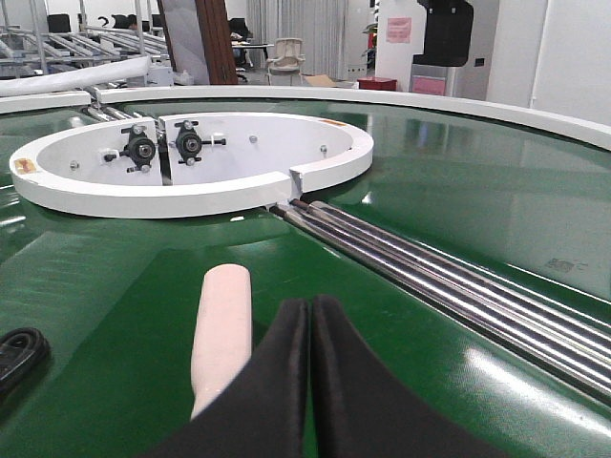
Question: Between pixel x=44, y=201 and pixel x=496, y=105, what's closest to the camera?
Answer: pixel x=44, y=201

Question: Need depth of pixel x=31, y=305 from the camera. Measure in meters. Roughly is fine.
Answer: 0.44

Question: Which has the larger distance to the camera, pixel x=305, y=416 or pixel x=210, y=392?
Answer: pixel x=210, y=392

